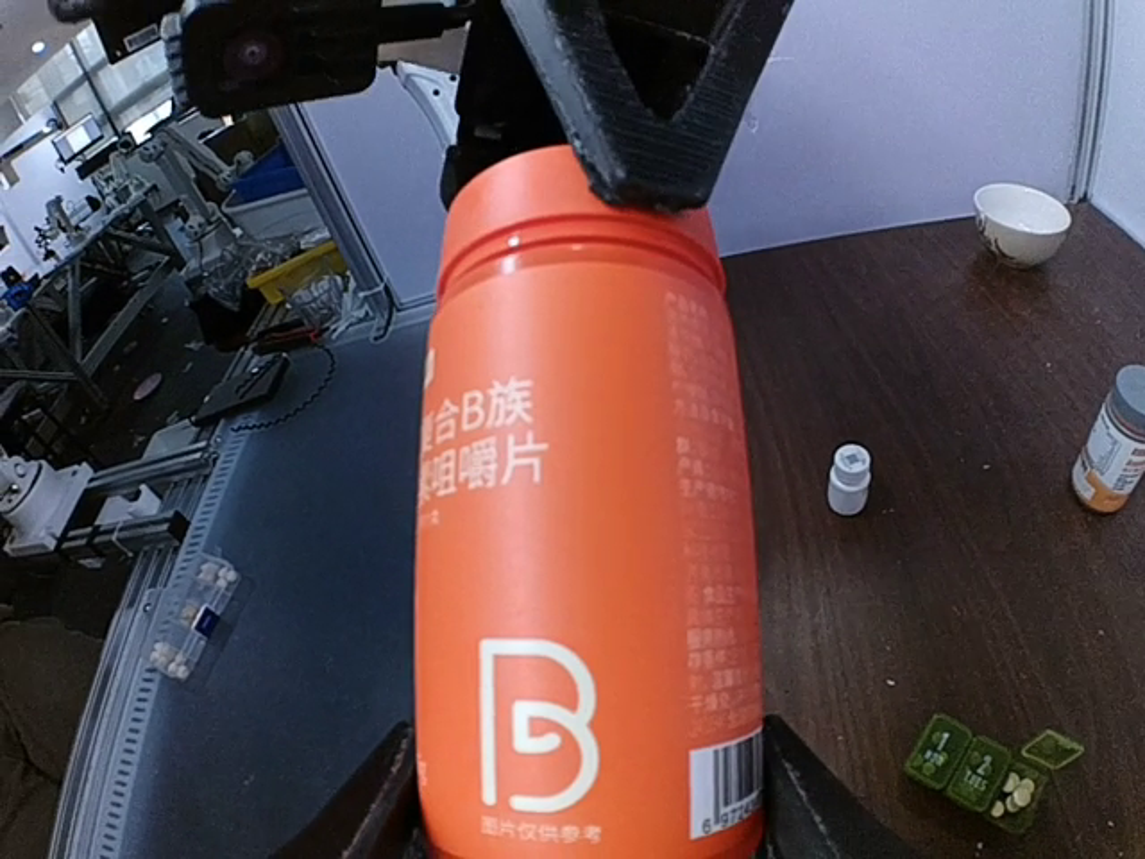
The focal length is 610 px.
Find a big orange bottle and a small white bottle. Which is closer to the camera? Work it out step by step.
Big orange bottle: at (591, 679), depth ≈ 6.5 cm
Small white bottle: at (848, 484), depth ≈ 39.1 cm
Comparison: 6.5 < 39.1
Closer to the camera: big orange bottle
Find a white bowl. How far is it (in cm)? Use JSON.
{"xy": [1024, 237], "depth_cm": 49.4}
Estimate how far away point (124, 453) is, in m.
2.267
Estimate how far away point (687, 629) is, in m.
0.070
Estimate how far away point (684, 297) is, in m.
0.085
